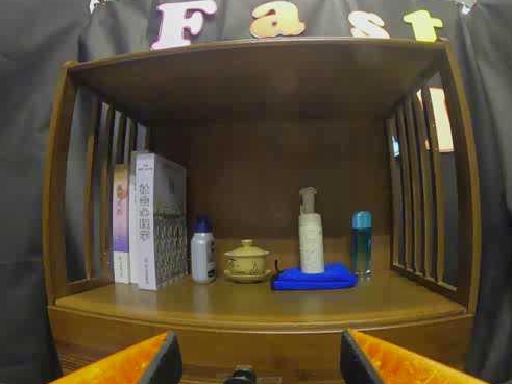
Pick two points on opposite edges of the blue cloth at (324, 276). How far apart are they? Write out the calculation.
True size: about 12.5 cm
Edge pixels: (276, 278), (353, 275)
Size in pixels = sqrt((353 - 276)^2 + (278 - 275)^2) = 77 px
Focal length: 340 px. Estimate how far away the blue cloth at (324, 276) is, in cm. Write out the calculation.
Depth = focal length * true size / size in pixels = 340 * 12.5 / 77 = 55.2 cm
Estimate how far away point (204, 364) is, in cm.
34.7
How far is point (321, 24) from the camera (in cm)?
119.9
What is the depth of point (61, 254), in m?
0.41
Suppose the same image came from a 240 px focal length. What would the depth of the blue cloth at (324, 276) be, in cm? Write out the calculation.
Depth = focal length * true size / size in pixels = 240 * 12.5 / 77 = 39.0 cm
